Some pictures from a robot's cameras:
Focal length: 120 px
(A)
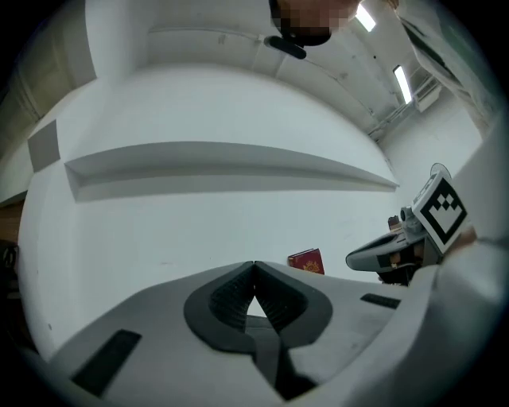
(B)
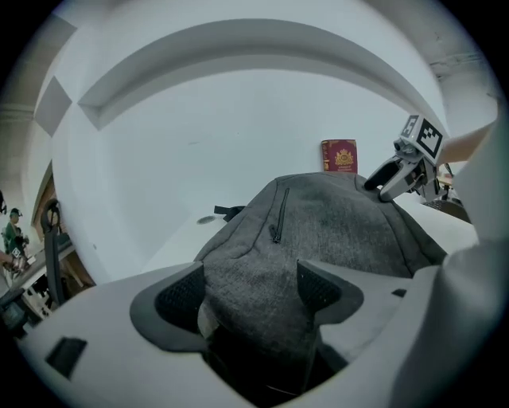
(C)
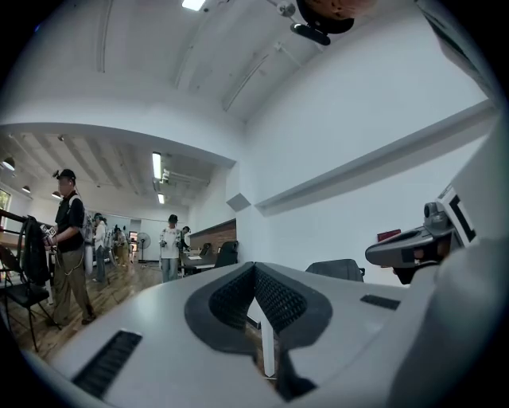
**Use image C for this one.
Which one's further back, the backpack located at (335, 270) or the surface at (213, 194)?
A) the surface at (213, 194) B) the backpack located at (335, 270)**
A)

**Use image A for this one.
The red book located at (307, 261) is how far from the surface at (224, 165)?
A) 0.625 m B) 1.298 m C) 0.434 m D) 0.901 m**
A)

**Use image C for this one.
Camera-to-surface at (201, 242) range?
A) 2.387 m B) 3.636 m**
B)

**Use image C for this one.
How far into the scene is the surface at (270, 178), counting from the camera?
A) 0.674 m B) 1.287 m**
B)

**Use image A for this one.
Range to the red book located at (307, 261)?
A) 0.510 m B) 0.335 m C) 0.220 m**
A)

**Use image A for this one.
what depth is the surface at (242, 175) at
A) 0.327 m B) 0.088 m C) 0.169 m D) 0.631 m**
D)

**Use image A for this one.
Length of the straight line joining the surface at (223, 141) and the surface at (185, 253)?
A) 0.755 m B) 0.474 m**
B)

